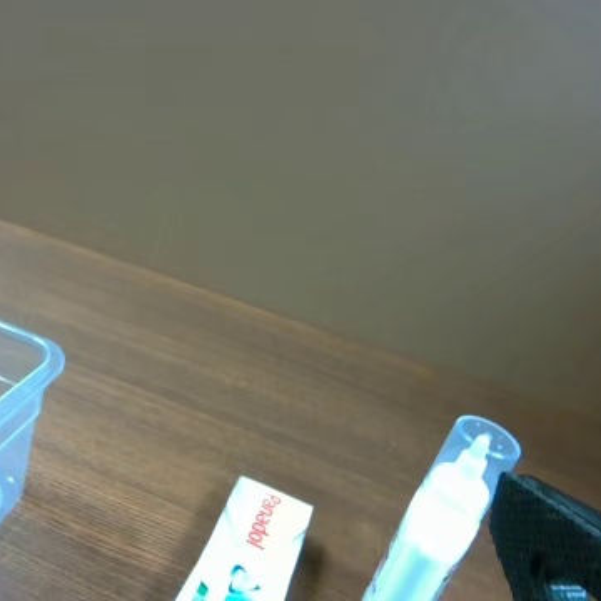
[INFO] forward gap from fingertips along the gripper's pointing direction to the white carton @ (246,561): 5.1 in
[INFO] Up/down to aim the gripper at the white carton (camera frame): down
